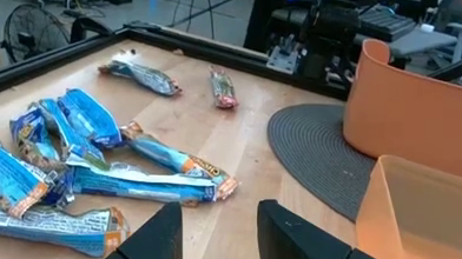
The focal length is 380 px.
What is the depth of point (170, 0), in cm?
441.9
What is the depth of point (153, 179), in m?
0.333
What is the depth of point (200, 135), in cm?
45.7
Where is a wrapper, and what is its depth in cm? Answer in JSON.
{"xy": [180, 161], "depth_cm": 36.1}
